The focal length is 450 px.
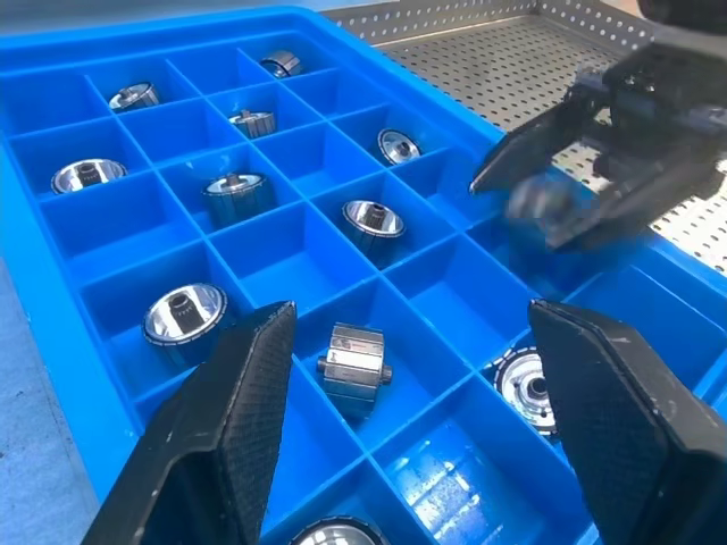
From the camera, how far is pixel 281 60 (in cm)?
32.4

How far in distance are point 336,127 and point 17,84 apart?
18.3 cm

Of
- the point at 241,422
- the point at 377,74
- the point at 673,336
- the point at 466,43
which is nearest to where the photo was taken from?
the point at 241,422

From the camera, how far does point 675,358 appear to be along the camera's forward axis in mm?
206

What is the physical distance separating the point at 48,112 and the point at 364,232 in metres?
0.207

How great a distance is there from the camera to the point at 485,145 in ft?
0.835

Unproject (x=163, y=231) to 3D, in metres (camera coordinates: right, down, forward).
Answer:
(-0.108, -0.025, 0.239)

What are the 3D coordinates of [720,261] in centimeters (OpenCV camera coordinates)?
(23.3, -1.0, 28.6)

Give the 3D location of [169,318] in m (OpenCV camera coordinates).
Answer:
(-0.079, 0.017, 0.180)

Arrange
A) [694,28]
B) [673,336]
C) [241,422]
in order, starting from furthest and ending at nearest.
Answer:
[673,336]
[694,28]
[241,422]

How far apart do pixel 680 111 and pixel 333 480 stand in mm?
198

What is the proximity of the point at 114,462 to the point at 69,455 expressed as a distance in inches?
2.78

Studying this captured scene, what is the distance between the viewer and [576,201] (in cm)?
19.7

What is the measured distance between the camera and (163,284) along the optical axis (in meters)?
0.197

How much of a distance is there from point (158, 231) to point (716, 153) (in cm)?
26.2

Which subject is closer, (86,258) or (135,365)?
(135,365)

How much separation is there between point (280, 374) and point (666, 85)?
199 millimetres

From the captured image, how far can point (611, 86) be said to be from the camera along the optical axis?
19.8cm

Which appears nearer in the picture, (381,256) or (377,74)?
(381,256)

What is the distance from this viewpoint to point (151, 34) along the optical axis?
27.9 cm

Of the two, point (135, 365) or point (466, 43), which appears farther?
point (466, 43)

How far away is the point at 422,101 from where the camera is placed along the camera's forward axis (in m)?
0.280

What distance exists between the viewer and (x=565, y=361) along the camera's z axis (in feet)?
0.281
